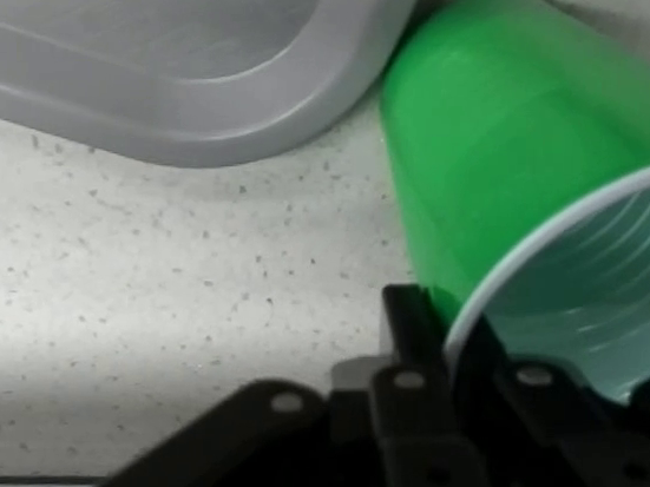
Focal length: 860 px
Q1. Where along the depth axis is the tray at (x=169, y=118), counting from the camera?
(1) 243 mm
(2) 466 mm
A1. (1) 243 mm

Q2. Where along the depth axis is the counter at (x=37, y=236), counting from the camera?
(1) 596 mm
(2) 2657 mm
(3) 282 mm
(4) 1259 mm
A2. (3) 282 mm

Q3. Where along the depth axis is the green cup at (x=557, y=124), counting from the camera?
(1) 486 mm
(2) 153 mm
(3) 331 mm
(4) 225 mm
A3. (2) 153 mm

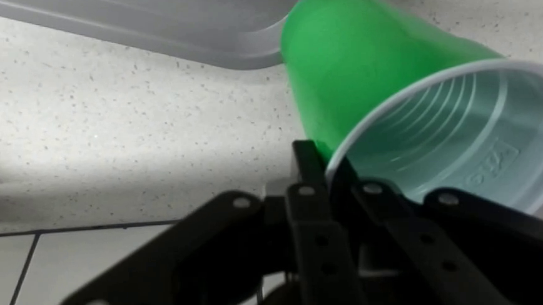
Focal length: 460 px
Q4. Where along the depth axis is the green cup at (x=365, y=58), counting from the camera?
(1) 38 mm
(2) 318 mm
(3) 156 mm
(4) 77 mm
A4. (3) 156 mm

Q5. Where along the depth axis is point (x=304, y=190), counting from the camera?
(1) 224 mm
(2) 127 mm
A5. (2) 127 mm

Q6. Where along the depth axis is point (x=140, y=60), counting from the camera?
(1) 867 mm
(2) 616 mm
(3) 438 mm
(4) 311 mm
A6. (4) 311 mm

